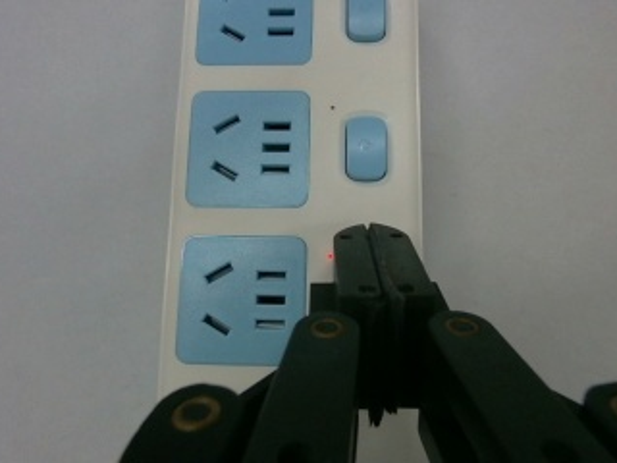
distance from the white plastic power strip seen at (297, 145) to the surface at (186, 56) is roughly four centimetres
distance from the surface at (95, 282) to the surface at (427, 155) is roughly twelve centimetres
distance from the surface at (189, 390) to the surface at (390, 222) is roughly seven centimetres
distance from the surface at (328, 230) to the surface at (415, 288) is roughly four centimetres
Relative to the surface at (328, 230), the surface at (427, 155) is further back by three centimetres.
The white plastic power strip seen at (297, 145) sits twelve centimetres from the camera.
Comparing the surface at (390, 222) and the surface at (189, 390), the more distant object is the surface at (390, 222).
